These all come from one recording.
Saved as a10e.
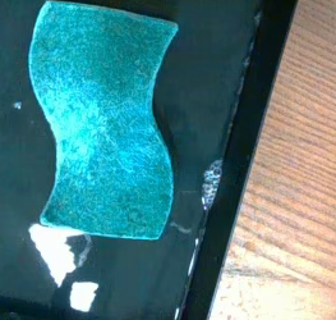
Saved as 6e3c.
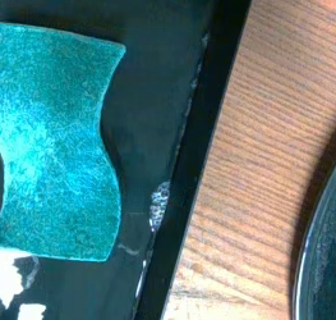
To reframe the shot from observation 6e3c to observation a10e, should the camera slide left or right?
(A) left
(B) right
A
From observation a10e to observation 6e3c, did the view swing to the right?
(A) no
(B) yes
B
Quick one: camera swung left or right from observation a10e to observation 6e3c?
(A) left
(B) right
B
